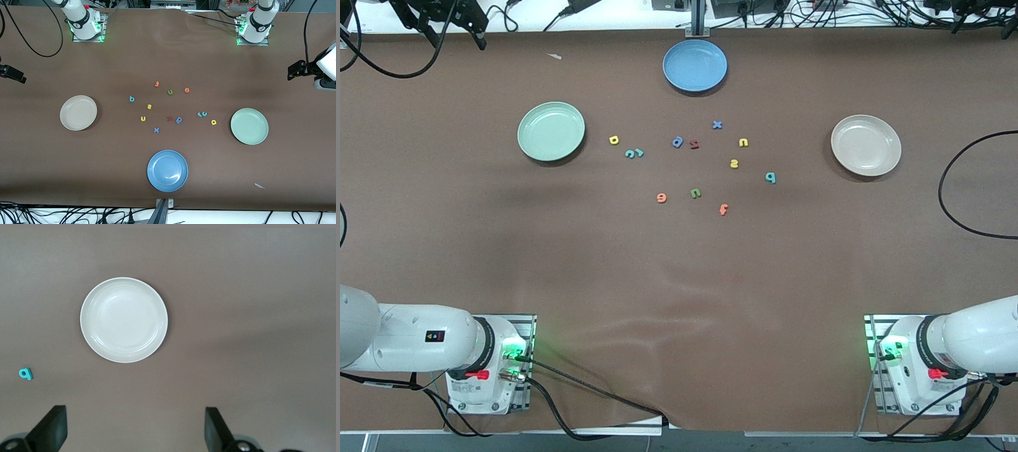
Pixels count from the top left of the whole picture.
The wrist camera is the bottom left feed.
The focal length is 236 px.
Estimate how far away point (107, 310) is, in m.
0.55
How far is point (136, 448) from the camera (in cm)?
63.8
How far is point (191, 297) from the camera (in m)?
0.55
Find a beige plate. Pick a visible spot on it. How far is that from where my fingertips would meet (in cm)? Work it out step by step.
Where the fingertips would meet: pixel (137, 412), depth ≈ 16.4 cm
Beige plate: pixel (124, 320), depth ≈ 55.4 cm
Ahead = object depth − fingertip depth = 55.4 − 16.4 = 39.0 cm
Right of the fingertips ≈ -5.6 cm
Down from the fingertips ≈ -7.6 cm
Total distance = √(ahead² + right² + down²) = √(39.0² + (-5.6)² + (-7.6)²) = 40.1 cm
